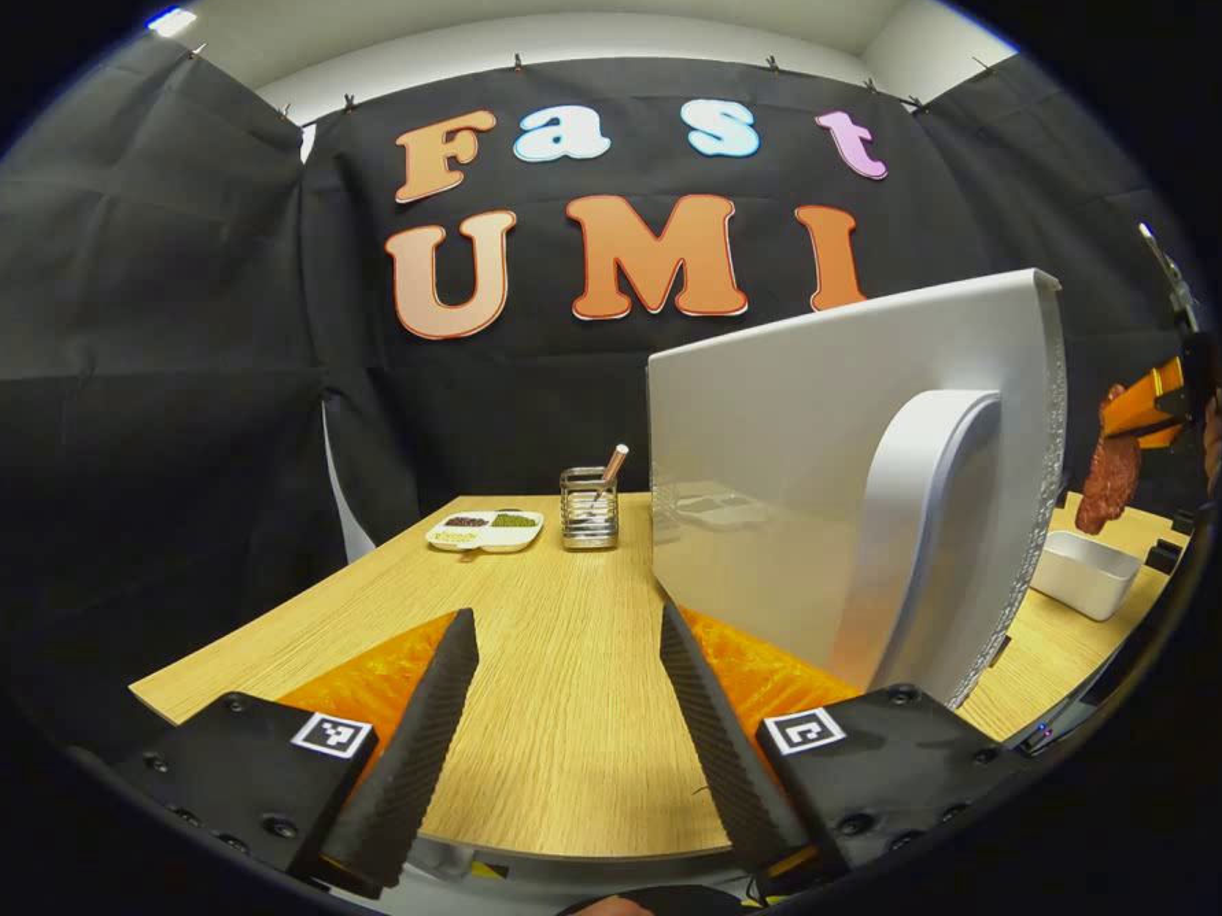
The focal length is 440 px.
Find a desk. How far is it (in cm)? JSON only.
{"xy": [560, 615], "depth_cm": 39.6}
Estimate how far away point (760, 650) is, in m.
0.11
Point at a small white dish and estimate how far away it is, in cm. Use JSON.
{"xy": [486, 529], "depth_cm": 64.6}
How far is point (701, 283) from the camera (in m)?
0.82
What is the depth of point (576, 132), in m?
0.82
